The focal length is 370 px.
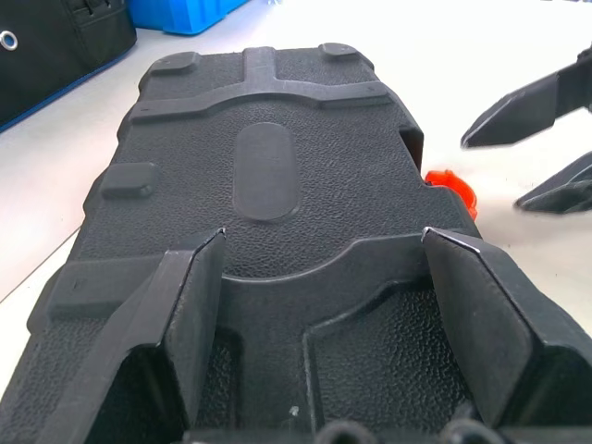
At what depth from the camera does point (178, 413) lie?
0.214 feet

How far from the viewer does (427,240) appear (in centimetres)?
9.6

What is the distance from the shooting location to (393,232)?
4.38 inches

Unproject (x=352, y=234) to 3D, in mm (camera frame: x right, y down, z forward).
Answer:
(17, 3, 112)

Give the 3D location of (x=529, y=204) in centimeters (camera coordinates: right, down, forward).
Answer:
(10.5, -0.9, 16.3)

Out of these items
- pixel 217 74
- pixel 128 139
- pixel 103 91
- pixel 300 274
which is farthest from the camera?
pixel 103 91

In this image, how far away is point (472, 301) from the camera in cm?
7.5

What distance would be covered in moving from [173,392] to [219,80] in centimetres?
16.7

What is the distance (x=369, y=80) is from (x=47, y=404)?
7.04 inches

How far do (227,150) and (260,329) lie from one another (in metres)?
0.081

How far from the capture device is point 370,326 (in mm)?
92

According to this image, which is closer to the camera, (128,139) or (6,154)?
(128,139)

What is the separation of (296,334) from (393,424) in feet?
0.095

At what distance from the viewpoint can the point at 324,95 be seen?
0.165 meters

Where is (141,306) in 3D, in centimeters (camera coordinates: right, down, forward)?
(-2.7, 1.4, 6.3)

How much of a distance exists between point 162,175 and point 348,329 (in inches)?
3.56

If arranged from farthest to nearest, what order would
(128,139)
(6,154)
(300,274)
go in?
(6,154)
(128,139)
(300,274)

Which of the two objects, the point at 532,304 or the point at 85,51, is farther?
the point at 85,51

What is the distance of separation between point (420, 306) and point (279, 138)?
0.287ft

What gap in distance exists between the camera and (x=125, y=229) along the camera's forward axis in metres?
0.119

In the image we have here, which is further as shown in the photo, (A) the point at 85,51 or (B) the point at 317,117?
(A) the point at 85,51

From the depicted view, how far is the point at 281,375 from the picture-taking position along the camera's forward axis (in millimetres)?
84

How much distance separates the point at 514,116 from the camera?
18.4cm
